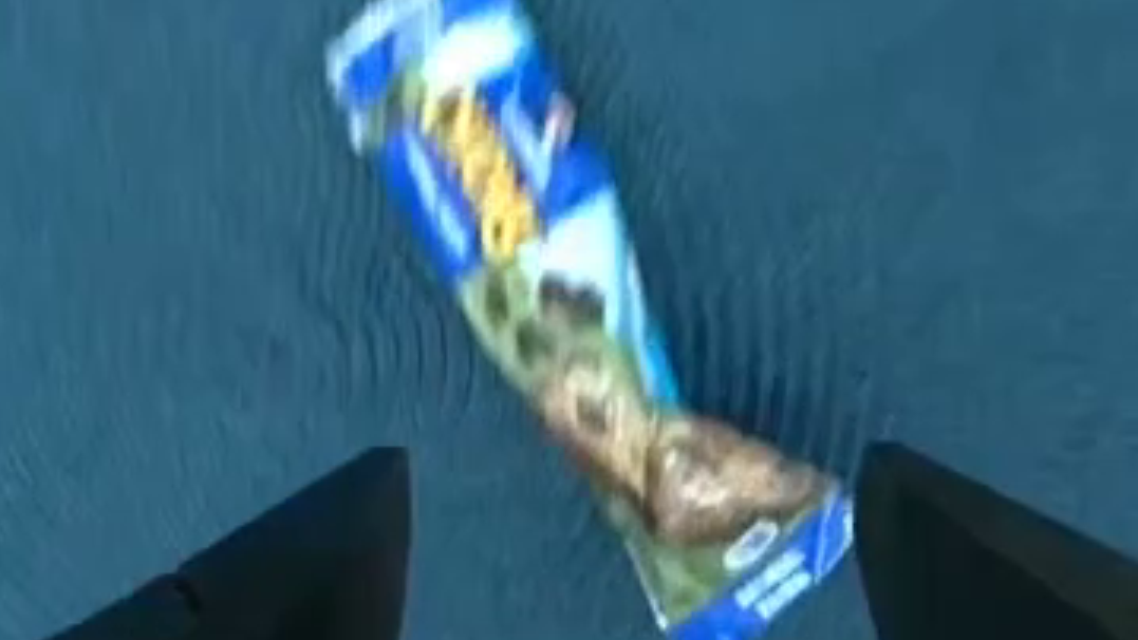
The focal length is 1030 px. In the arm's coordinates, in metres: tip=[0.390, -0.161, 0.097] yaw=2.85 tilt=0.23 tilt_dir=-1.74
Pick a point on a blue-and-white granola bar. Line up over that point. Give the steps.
Blue-and-white granola bar: pixel (584, 356)
Where the gripper would land: (617, 365)
Error right in the picture ~ -0.006 m
Error up in the picture ~ 0.002 m
Picture right, in the arm's axes = (cos(yaw), sin(yaw)) = (cos(2.85), sin(2.85)) = (-0.958, 0.287)
Picture up, in the arm's axes = (-sin(yaw), cos(yaw)) = (-0.287, -0.958)
Move = error right * picture right + error up * picture up = -0.006 * (-0.958, 0.287) + 0.002 * (-0.287, -0.958) = (0.005, -0.004) m
Target = tip + move = (0.390, -0.161) + (0.005, -0.004) = (0.395, -0.165) m
Length of the move = sqrt(0.005**2 + (-0.004)**2) = 0.006 m
Lined up before the move (within 0.02 m)? 0.006 < 0.02, so yes
